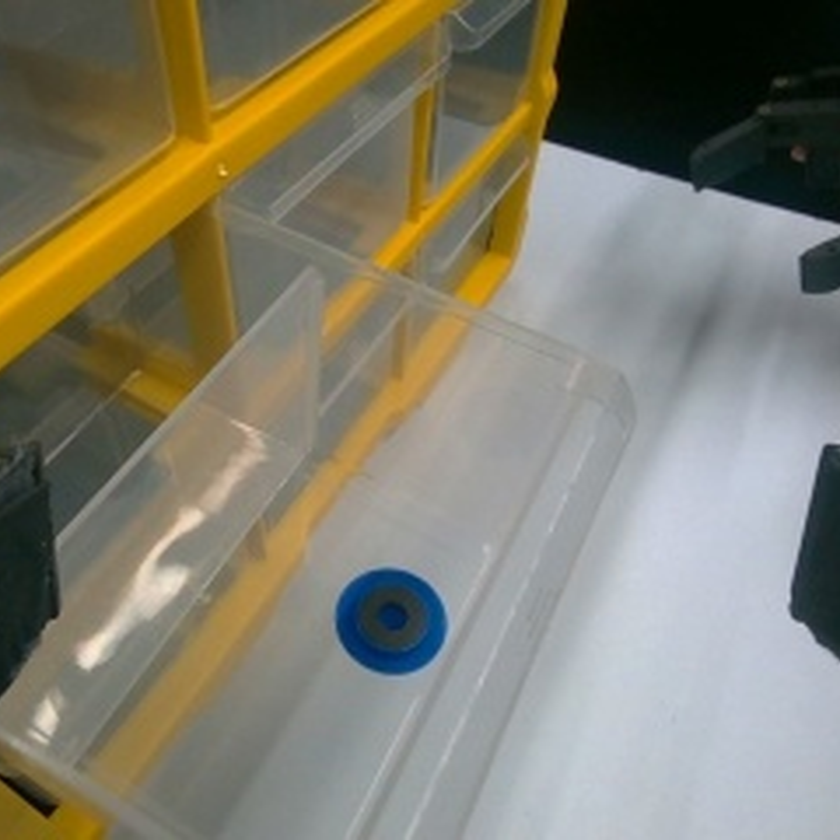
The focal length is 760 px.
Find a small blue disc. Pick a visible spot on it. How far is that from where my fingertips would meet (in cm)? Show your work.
Where the fingertips would meet: pixel (422, 470), depth ≈ 11.4 cm
Small blue disc: pixel (390, 607), depth ≈ 20.0 cm
Forward = object depth − fingertip depth = 20.0 − 11.4 = 8.6 cm
Right of the fingertips ≈ -0.1 cm
Down from the fingertips ≈ 4.2 cm
Straight-line distance = √(forward² + right² + down²) = √(8.6² + (-0.1)² + 4.2²) = 9.6 cm
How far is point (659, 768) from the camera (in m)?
0.30
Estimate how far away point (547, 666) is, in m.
0.32
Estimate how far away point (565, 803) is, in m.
0.29
